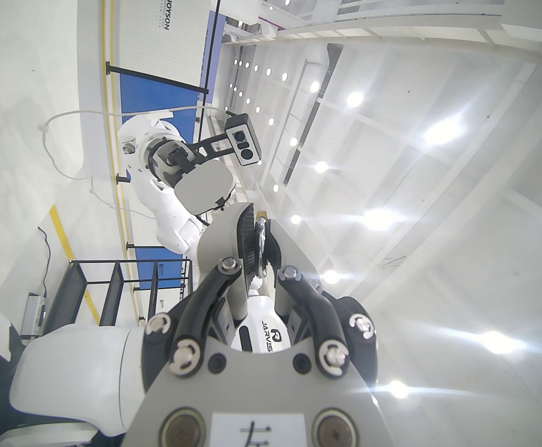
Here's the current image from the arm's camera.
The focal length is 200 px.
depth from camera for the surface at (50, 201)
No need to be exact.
I'd say 0.4 meters.
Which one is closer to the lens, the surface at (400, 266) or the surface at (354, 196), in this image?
Closer: the surface at (400, 266)
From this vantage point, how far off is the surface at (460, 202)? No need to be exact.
Close to 4.7 meters.
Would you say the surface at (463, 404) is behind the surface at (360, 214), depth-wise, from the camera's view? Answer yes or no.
no
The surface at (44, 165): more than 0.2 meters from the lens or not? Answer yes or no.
yes
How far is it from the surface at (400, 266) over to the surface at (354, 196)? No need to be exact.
Roughly 2.6 meters.
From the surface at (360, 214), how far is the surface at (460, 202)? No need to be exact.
roughly 2.6 meters
